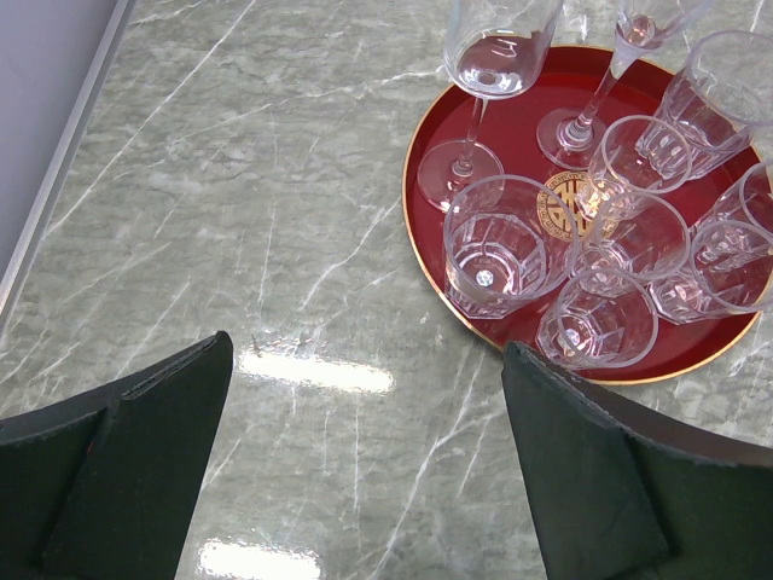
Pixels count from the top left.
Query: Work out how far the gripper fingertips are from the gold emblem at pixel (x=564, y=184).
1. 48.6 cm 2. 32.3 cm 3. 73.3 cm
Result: 2
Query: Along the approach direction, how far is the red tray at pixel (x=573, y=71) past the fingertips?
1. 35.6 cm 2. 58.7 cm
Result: 1
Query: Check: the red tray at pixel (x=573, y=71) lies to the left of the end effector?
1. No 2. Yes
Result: 1
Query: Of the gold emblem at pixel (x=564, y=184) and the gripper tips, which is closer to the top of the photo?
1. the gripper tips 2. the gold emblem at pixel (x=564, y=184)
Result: 2
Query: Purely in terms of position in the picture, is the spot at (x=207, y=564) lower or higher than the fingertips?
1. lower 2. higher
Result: 1
